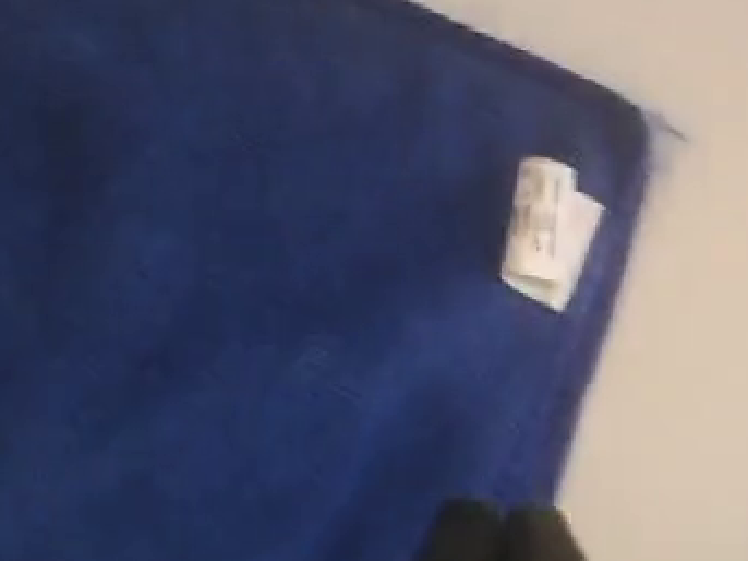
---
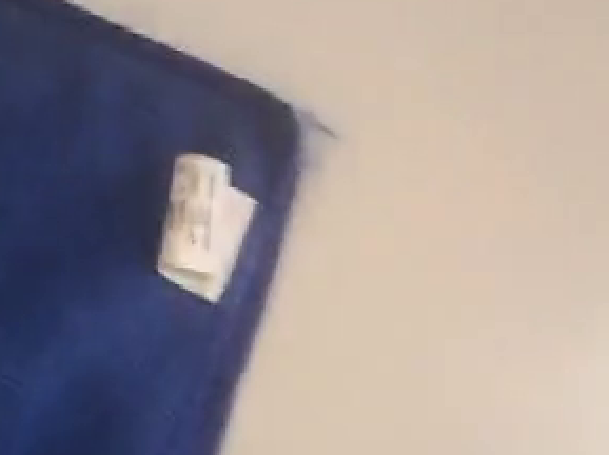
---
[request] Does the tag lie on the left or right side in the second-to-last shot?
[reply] right
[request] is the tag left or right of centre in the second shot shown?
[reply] left
